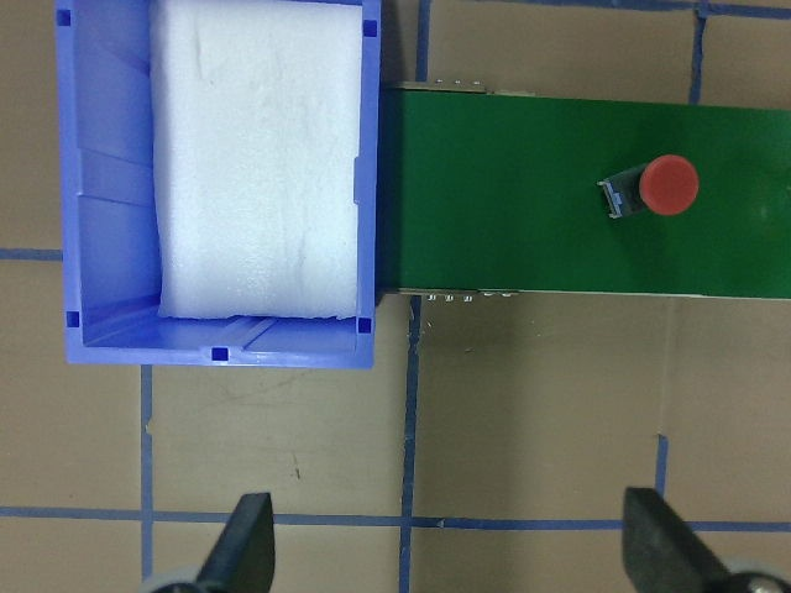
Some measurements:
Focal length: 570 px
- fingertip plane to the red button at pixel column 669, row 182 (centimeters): 24
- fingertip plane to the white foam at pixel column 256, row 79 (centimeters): 33
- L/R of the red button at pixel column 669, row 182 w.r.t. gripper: right
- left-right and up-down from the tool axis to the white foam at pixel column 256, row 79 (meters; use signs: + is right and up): -0.13, 0.20
